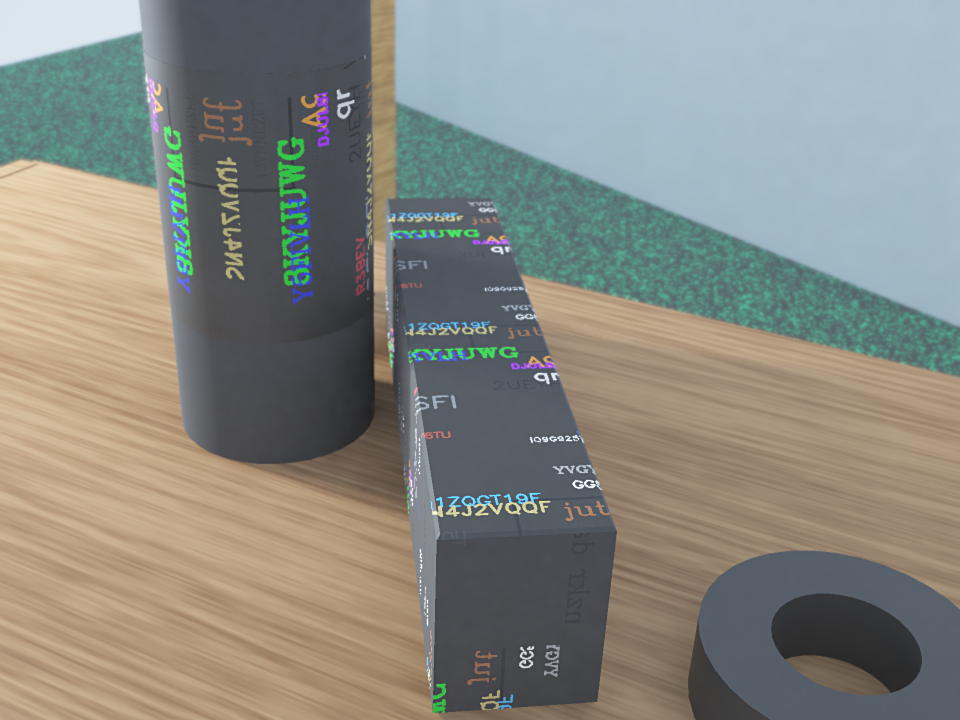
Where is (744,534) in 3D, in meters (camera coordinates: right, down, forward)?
(0.073, 0.048, 0.315)

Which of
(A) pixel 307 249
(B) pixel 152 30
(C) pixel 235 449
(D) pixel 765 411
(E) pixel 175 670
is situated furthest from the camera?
(D) pixel 765 411

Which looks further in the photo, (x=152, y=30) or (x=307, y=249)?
(x=307, y=249)

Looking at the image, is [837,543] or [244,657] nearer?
[244,657]

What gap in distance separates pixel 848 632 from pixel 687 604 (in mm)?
40

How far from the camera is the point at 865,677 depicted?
268mm

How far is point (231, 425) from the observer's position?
0.332 metres

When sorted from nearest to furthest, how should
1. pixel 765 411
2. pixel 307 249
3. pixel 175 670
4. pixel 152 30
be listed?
pixel 175 670, pixel 152 30, pixel 307 249, pixel 765 411

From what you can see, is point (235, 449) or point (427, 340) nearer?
point (427, 340)

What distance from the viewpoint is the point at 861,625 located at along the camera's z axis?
0.873ft

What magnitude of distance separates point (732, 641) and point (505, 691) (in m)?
0.051

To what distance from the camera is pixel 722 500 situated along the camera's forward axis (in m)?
0.329

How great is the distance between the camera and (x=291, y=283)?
31.1cm

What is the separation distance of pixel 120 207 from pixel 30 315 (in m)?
0.107

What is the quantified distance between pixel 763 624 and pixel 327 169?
157mm

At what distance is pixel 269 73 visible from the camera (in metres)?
0.282

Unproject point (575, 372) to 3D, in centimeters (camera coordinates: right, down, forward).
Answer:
(3.3, 0.4, 39.2)

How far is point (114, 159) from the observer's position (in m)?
4.334

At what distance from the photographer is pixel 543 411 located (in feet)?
0.897

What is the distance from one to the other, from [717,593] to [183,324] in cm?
16.5

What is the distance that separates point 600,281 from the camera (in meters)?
3.522

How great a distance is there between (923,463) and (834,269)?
3.418 meters

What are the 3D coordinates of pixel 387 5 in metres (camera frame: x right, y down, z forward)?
(-0.256, -0.980, 3.172)
